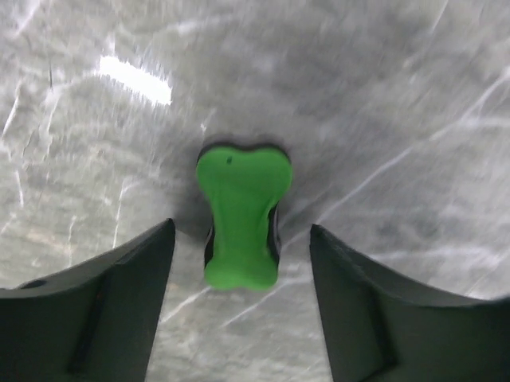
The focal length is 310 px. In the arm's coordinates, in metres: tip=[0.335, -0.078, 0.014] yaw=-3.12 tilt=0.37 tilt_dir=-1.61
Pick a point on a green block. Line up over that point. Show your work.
Green block: at (240, 208)
Going straight down, the gripper lands at: (241, 230)
Gap right in the picture ≈ 0.000 m
Gap up in the picture ≈ 0.022 m
Picture right, in the arm's axes = (cos(yaw), sin(yaw)) = (cos(-3.12), sin(-3.12)) = (-1.000, -0.022)
Picture up, in the arm's axes = (-sin(yaw), cos(yaw)) = (0.022, -1.000)
Move = gap right * picture right + gap up * picture up = 0.000 * (-1.000, -0.022) + 0.022 * (0.022, -1.000) = (0.000, -0.022) m
Goal = tip + move = (0.335, -0.078) + (0.000, -0.022) = (0.335, -0.100) m
Distance to move = sqrt(0.000^2 + (-0.022)^2) = 0.022 m
Lined up before moving (within 0.02 m)? 0.022 >= 0.02, so no
